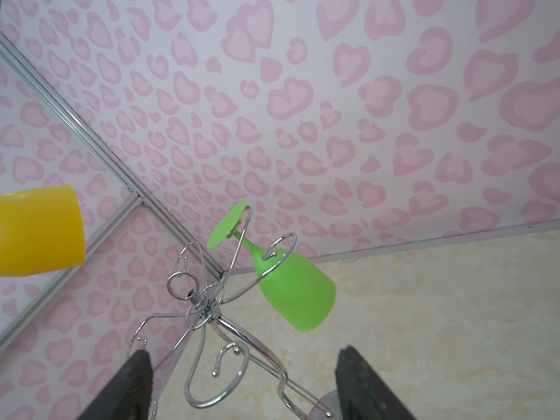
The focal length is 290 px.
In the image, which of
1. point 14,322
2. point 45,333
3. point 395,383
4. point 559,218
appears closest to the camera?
point 395,383

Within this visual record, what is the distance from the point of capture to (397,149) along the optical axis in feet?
1.777

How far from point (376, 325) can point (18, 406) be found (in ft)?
2.633

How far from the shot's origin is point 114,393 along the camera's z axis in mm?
69

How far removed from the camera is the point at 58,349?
0.667m

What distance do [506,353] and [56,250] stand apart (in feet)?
1.828

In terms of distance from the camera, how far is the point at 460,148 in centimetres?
50.6

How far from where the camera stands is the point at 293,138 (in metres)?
0.599

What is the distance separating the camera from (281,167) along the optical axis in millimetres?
658

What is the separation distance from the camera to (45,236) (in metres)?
0.246

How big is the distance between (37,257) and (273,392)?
0.489 metres

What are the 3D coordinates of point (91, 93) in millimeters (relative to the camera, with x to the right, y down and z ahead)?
(-510, -297, 706)

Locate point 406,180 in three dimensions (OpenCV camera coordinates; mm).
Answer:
(233, -53, 575)

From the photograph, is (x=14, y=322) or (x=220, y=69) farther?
(x=14, y=322)

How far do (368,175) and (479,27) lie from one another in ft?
0.854

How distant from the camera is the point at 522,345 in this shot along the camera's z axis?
424mm

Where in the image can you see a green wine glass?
(297, 294)

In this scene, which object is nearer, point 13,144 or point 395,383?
point 395,383
